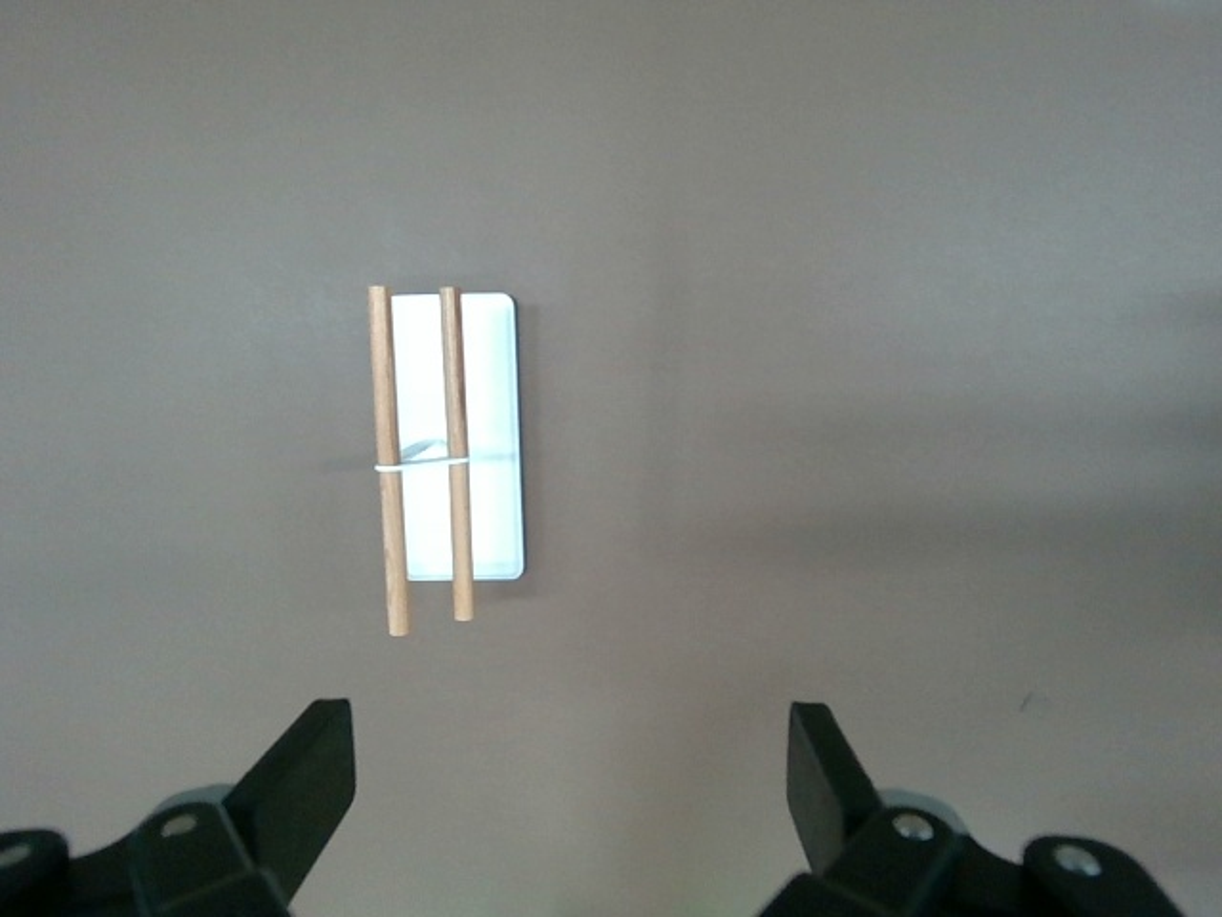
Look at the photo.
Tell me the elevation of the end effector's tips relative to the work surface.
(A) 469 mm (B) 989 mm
A
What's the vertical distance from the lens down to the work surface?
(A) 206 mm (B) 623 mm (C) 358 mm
B
